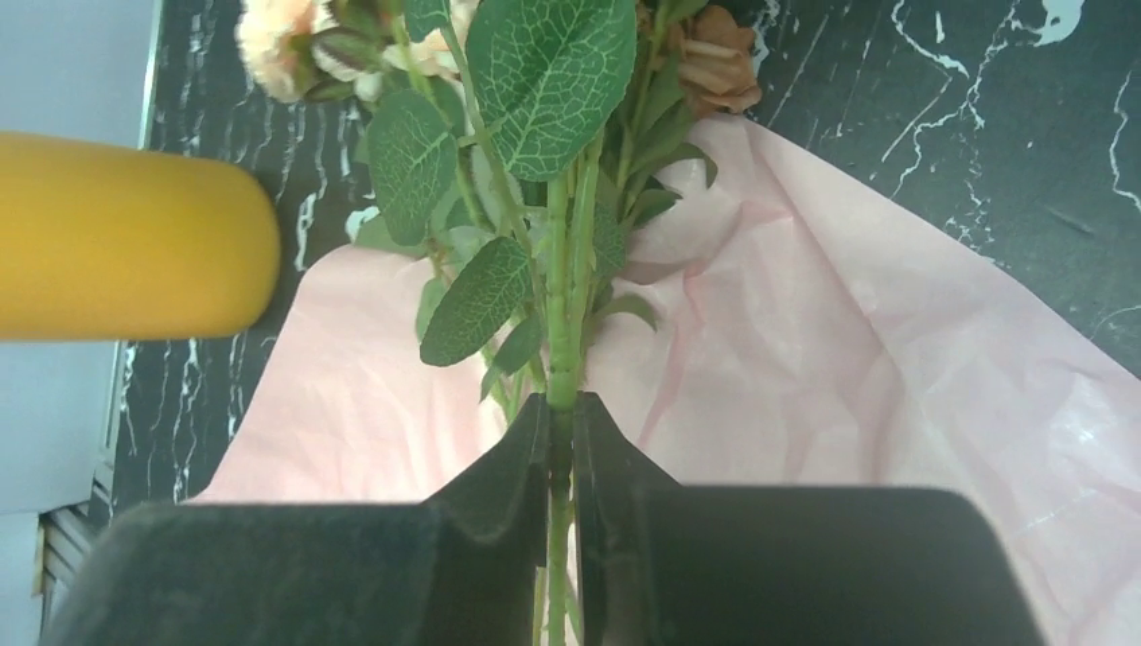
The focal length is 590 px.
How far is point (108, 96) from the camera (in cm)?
52.2
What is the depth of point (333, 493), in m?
0.384
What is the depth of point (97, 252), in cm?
30.1
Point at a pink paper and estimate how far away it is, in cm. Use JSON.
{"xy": [853, 360], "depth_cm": 21.8}
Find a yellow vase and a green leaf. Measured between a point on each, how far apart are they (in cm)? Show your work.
Yellow vase: at (140, 241), depth ≈ 31.6 cm
Green leaf: at (548, 47), depth ≈ 10.8 cm
Difference across the image ≈ 23.2 cm
Depth difference = 31.6 − 10.8 = 20.8 cm
Total distance = √(difference across the image² + depth difference²) = √(23.2² + 20.8²) = 31.2 cm
